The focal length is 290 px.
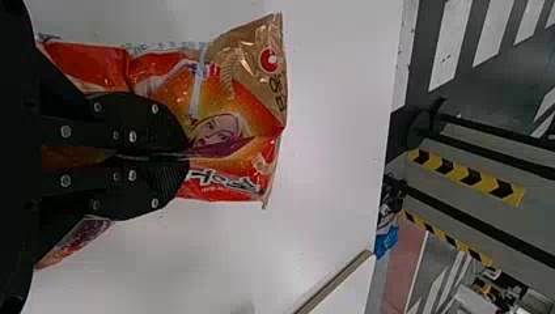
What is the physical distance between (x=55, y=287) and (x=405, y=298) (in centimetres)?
508.6

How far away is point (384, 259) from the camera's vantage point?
3.03 metres

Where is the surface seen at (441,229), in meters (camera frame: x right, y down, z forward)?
(1.379, 0.623, 2.370)

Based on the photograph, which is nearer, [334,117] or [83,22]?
[83,22]

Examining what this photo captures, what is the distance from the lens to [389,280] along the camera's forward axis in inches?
135.83

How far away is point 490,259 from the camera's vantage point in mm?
2120

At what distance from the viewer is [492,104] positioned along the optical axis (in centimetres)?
331.4

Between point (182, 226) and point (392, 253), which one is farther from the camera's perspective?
point (392, 253)

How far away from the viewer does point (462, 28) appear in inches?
83.67

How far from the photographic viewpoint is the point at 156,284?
313 millimetres

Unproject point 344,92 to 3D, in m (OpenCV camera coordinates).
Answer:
(0.091, -0.086, 0.386)

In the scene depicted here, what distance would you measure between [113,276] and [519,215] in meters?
2.37

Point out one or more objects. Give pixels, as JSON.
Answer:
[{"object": "bag", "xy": [242, 97]}]

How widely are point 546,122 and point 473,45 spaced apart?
224.97 inches

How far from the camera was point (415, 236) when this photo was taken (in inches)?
134.17

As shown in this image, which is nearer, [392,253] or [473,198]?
[473,198]

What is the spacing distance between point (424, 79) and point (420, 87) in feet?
0.20

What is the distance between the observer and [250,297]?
1.426ft
